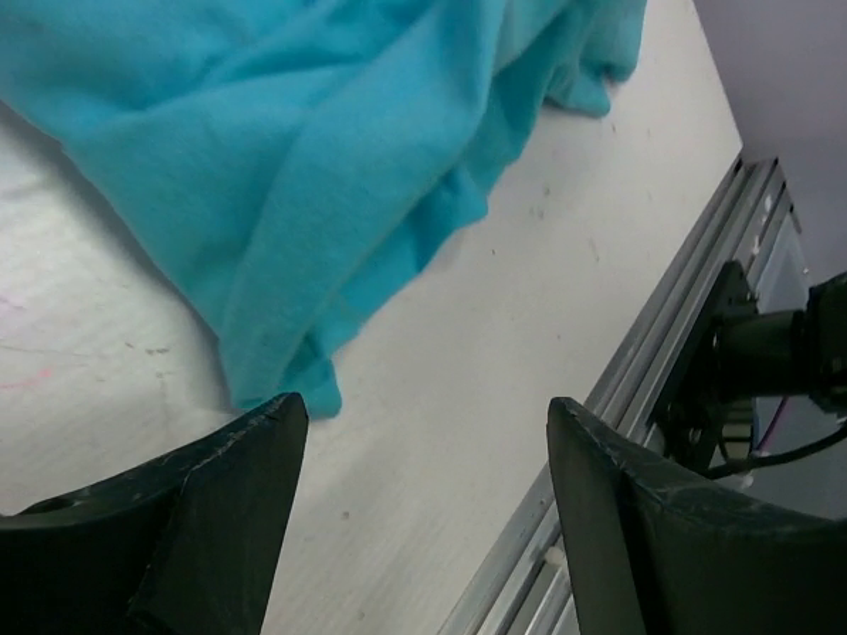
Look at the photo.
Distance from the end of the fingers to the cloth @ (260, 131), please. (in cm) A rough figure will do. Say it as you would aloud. eight centimetres
